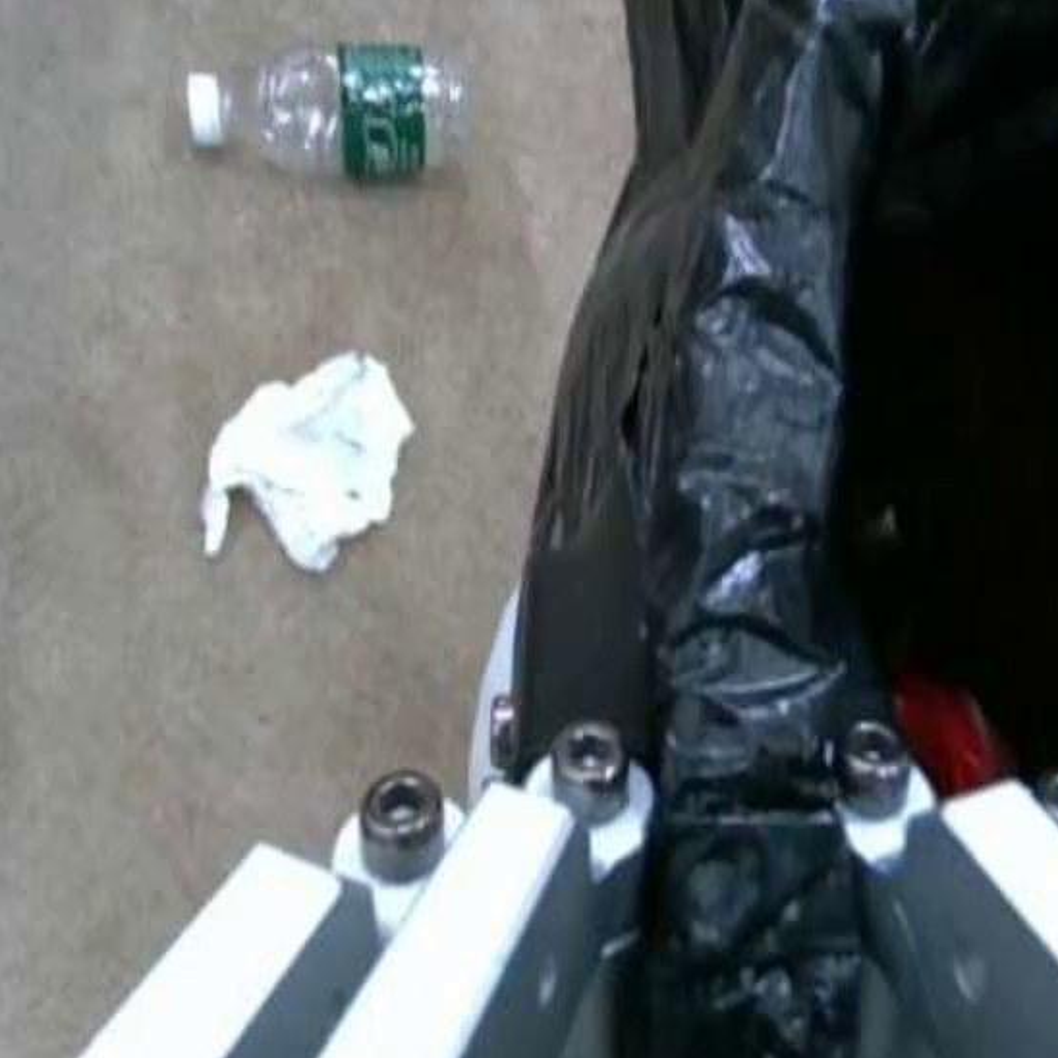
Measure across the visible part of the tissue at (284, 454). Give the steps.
Physical span ≈ 10.2 cm
Opposite edges: (213, 443), (396, 472)
Span in pixels = √((396 - 213)² + (472 - 443)²) = 185 px
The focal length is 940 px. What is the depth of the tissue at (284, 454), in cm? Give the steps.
Depth = focal length × physical span / span in pixels = 940 × 10.2 / 185 = 51.8 cm
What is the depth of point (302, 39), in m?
0.653
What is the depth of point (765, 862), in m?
0.092
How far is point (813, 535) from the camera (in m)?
0.105
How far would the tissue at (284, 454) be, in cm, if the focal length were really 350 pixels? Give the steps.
Depth = focal length × physical span / span in pixels = 350 × 10.2 / 185 = 19.3 cm
